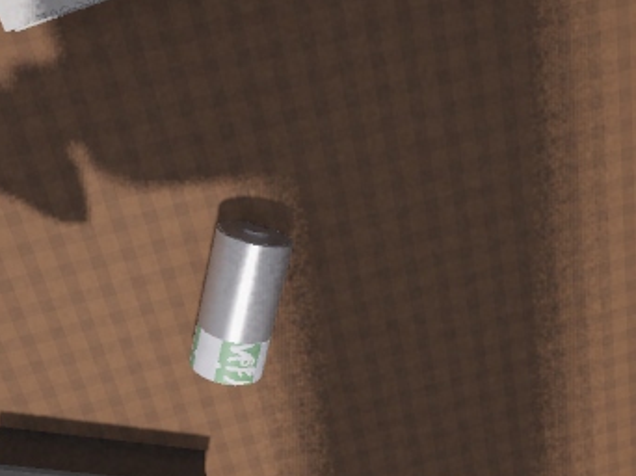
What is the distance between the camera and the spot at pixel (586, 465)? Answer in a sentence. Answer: I'd estimate 29.2 cm.
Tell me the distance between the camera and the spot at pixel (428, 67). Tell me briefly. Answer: Approximately 22.6 cm.
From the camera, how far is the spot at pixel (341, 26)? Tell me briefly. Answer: Maybe 21.6 cm.
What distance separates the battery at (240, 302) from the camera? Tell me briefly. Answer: Around 20.9 cm.
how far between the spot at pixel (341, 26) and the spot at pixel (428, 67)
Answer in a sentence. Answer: They're about 3.3 cm apart.
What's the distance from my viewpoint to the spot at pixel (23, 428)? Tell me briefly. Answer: Roughly 23.5 cm.
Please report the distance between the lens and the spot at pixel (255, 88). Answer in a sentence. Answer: It's 21.6 cm away.
